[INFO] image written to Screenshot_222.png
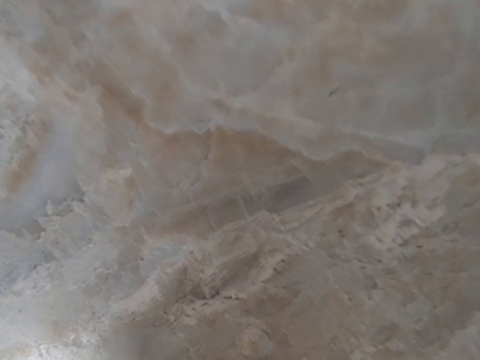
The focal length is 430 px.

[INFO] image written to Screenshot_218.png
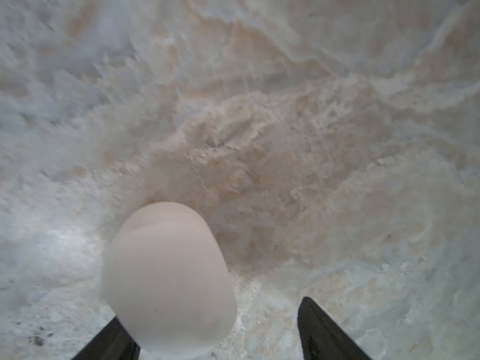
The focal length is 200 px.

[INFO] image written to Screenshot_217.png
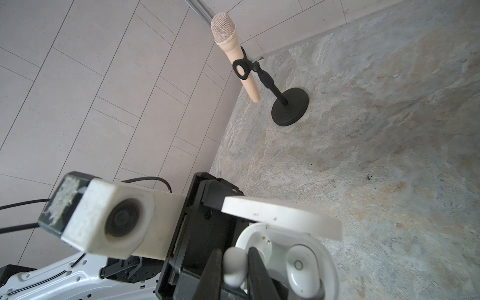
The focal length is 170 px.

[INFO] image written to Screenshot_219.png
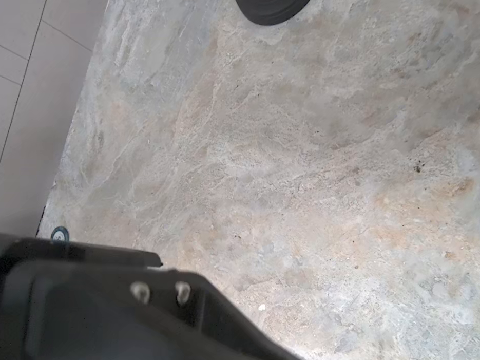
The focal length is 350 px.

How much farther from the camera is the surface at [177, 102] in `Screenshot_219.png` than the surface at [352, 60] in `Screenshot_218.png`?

41 cm

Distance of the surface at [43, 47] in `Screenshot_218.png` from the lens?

6 cm

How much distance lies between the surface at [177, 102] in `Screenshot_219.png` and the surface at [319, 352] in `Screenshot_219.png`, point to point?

35 cm

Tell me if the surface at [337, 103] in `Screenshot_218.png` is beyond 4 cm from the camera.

yes

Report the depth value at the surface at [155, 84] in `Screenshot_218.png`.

7 cm

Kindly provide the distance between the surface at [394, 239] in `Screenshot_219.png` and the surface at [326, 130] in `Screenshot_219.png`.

13 cm

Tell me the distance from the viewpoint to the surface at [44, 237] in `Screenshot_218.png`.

7 cm

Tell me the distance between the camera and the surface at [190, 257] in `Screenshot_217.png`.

14 cm

